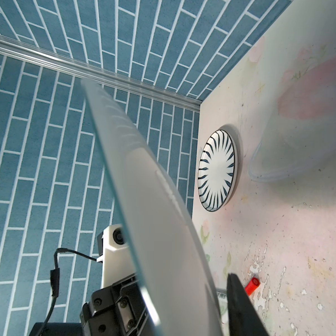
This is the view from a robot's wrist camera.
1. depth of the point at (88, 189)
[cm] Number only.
64.4
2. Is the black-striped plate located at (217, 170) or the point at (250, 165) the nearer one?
point at (250, 165)
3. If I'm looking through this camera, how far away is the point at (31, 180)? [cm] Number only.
61.8
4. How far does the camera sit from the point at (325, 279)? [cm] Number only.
19.8
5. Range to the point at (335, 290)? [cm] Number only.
18.5
